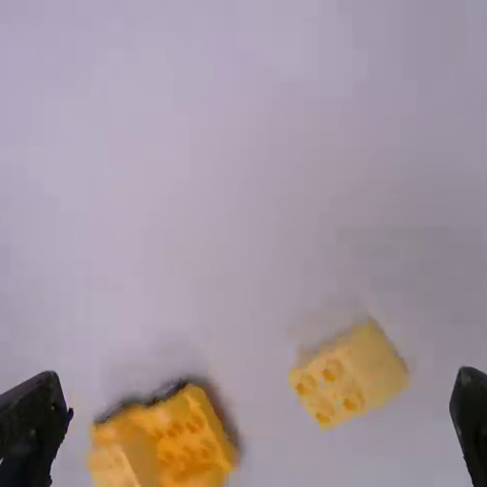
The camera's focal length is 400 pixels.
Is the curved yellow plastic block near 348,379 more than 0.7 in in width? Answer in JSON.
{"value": true}
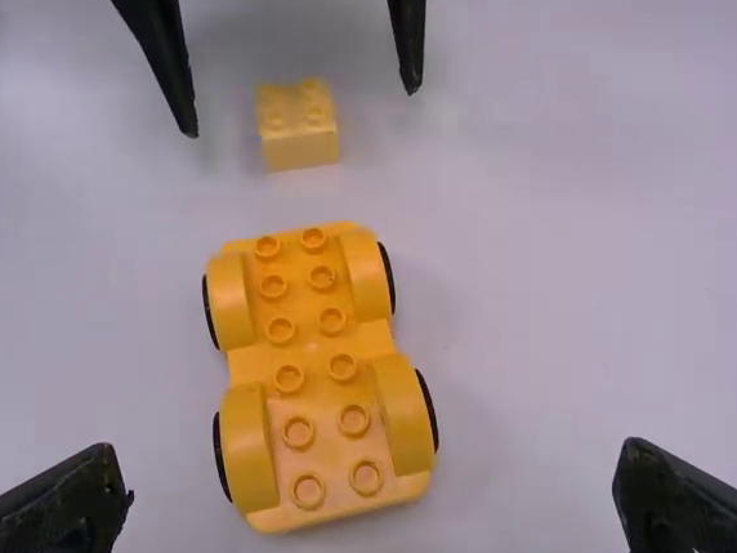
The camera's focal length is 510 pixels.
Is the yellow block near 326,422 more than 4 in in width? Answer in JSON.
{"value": false}
